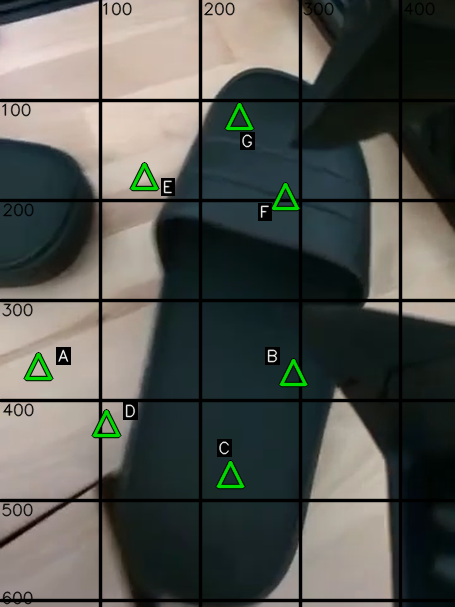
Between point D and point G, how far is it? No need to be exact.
Around 172 mm.
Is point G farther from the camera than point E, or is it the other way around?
Looks like point E.
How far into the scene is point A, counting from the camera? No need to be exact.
It's roughly 218 mm from the lens.
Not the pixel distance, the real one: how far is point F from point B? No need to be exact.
Roughly 85 mm.
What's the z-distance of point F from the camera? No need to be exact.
183 mm from the camera.
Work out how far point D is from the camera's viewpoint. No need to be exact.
Around 213 mm.
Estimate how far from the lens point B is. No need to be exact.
The camera is 204 mm from point B.
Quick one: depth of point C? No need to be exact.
Close to 192 mm.
